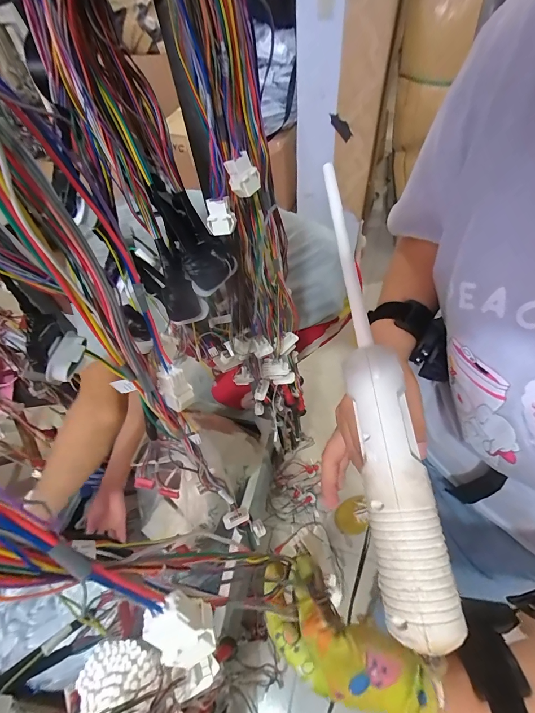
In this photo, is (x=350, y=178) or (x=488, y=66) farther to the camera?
(x=350, y=178)

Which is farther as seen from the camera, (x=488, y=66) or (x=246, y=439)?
(x=246, y=439)

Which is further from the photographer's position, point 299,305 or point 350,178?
point 350,178

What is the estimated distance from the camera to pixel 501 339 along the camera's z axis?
24.5 cm

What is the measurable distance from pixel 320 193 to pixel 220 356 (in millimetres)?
1039

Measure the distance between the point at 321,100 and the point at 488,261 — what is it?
1.19 metres

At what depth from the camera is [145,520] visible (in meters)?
0.76

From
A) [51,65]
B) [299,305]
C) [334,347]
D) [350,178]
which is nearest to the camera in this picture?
[51,65]

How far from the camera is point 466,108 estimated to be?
0.21m

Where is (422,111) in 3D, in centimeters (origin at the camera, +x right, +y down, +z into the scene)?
(56.5, -88.9, 119.7)

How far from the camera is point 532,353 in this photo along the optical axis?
231 millimetres

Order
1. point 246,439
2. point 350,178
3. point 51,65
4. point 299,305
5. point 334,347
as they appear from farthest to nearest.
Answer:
1. point 350,178
2. point 334,347
3. point 246,439
4. point 299,305
5. point 51,65

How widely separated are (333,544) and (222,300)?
88.5 centimetres

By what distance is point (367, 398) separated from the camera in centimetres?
21.5

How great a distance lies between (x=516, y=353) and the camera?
240 millimetres

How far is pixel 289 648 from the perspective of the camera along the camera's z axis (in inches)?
10.09

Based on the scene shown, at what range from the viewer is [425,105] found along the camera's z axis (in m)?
1.19

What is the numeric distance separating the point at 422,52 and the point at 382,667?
1523 millimetres

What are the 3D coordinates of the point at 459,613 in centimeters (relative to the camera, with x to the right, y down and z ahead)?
(10.0, 13.4, 17.0)

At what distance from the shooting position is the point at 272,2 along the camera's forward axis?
111.8 centimetres

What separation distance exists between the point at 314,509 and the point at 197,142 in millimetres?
1000

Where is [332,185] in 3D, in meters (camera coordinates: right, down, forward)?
(0.063, -0.164, 0.316)

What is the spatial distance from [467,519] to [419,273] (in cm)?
31.8
